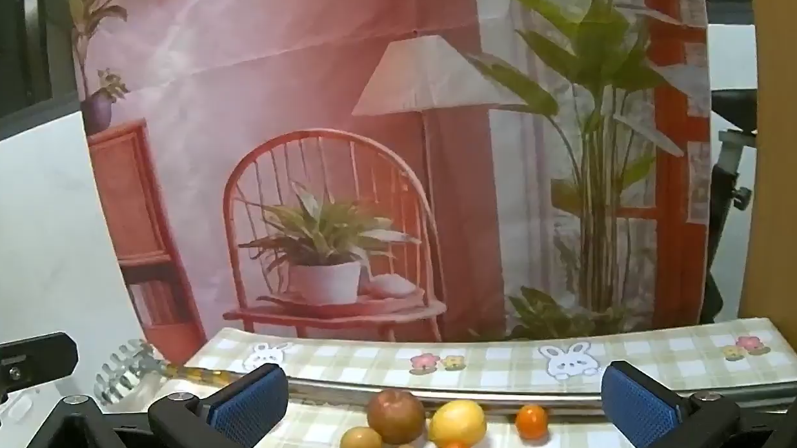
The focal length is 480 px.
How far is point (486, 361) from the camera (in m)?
0.668
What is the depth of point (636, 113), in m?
0.747
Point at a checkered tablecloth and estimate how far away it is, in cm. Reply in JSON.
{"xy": [661, 364], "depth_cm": 59.3}
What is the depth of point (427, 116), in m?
0.779
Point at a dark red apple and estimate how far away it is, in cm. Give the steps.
Pixel: (395, 416)
Edges: (377, 393), (416, 439)
Apparent size = sqrt((416 - 377)**2 + (439 - 393)**2) = 60 px
Physical size ~ 6.8 cm
Depth = focal length * physical size / apparent size = 480 * 6.8 / 60 = 54.4 cm
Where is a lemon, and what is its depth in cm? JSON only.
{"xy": [458, 422], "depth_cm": 49.1}
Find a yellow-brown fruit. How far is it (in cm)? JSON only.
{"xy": [361, 445], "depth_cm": 48.1}
